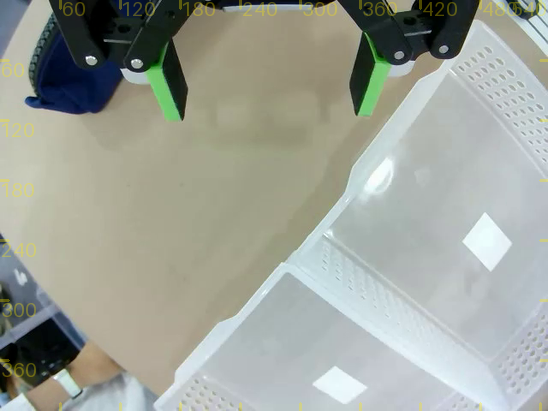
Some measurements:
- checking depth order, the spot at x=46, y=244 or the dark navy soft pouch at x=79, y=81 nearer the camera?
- The dark navy soft pouch at x=79, y=81
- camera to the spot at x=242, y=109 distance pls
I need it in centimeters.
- 26.1 cm
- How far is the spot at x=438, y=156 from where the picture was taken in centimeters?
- 24.0 cm
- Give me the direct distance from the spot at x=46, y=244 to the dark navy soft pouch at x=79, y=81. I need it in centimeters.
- 21.7 cm
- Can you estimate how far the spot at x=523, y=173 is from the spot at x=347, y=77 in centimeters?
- 19.1 cm
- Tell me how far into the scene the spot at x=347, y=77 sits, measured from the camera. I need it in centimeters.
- 24.4 cm
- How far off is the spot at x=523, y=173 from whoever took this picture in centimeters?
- 22.7 cm
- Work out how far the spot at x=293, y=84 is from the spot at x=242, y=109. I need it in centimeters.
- 4.9 cm
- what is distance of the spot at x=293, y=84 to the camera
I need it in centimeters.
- 25.2 cm
